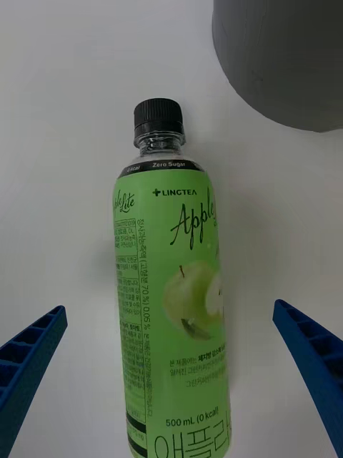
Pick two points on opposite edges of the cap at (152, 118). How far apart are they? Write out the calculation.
Actual size ≈ 2.9 cm
Edges: (134, 120), (181, 116)
Size in the image = sqrt((181 - 134)^2 + (120 - 116)^2) = 47 px
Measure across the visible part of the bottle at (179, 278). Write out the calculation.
Actual size ≈ 5.8 cm
Edges: (118, 282), (220, 276)
Size in the image = sqrt((220 - 118)^2 + (282 - 276)^2) = 102 px
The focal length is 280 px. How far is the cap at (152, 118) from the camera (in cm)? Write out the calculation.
Depth = focal length * actual size / size in the image = 280 * 2.9 / 47 = 17.3 cm
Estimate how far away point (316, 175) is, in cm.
20.8
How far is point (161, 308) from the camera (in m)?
0.14
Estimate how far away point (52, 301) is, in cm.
20.8
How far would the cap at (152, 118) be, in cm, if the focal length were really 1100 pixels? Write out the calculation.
Depth = focal length * actual size / size in the image = 1100 * 2.9 / 47 = 67.9 cm
